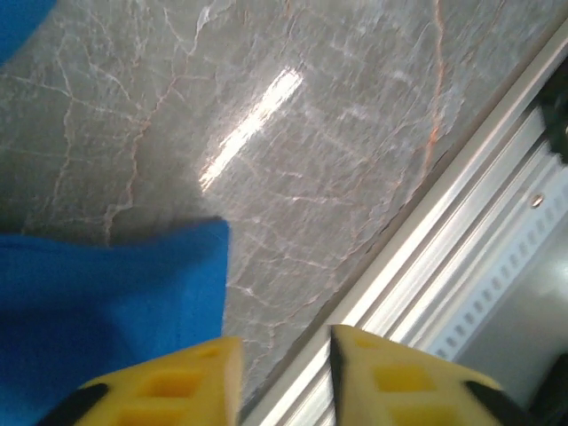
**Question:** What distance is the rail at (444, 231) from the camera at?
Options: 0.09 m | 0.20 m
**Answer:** 0.20 m

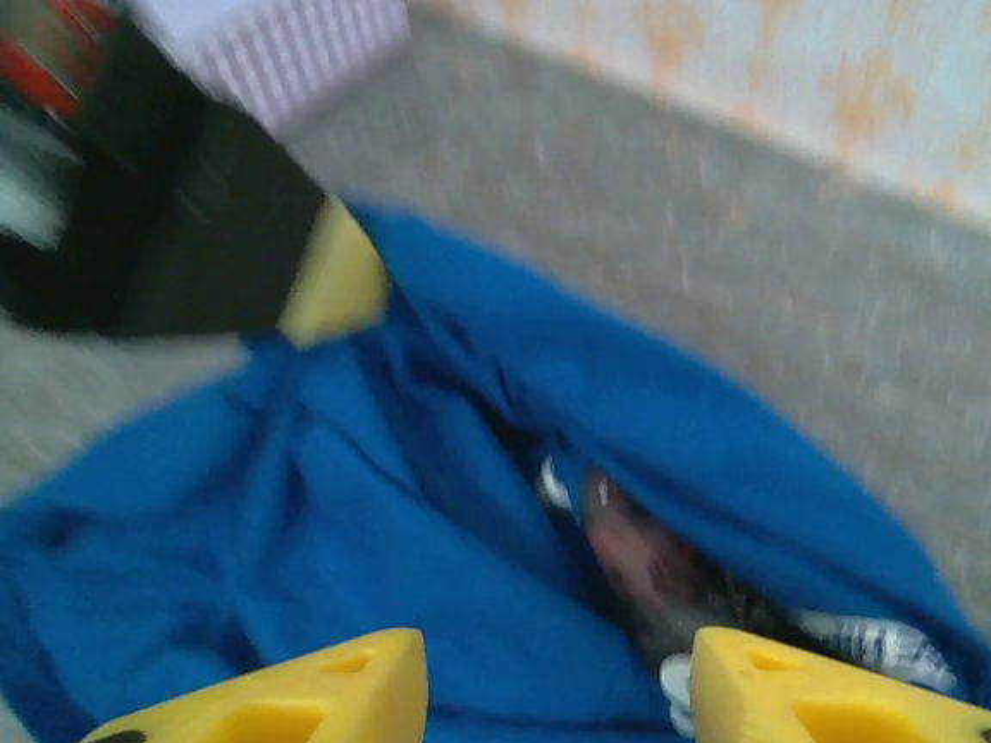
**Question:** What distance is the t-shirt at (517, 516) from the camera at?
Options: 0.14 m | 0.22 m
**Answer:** 0.22 m

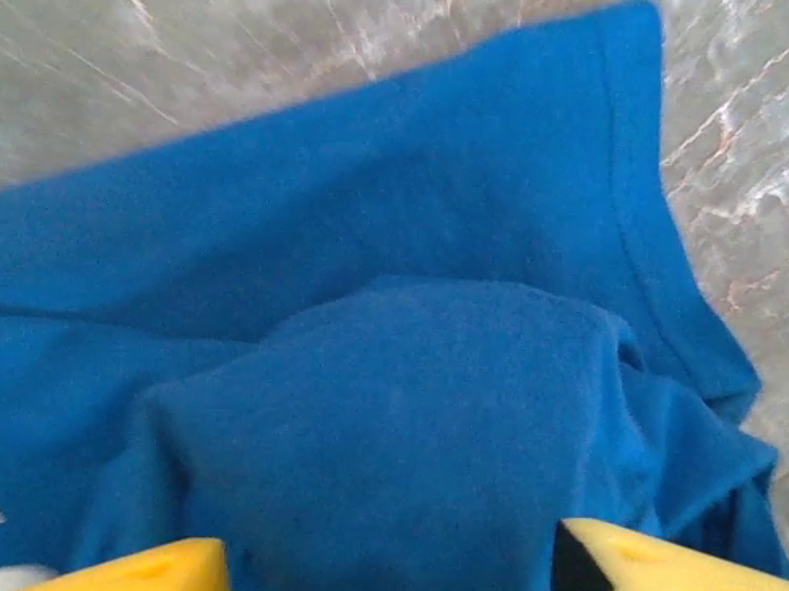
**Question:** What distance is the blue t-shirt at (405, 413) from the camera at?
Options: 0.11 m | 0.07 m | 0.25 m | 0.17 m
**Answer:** 0.11 m

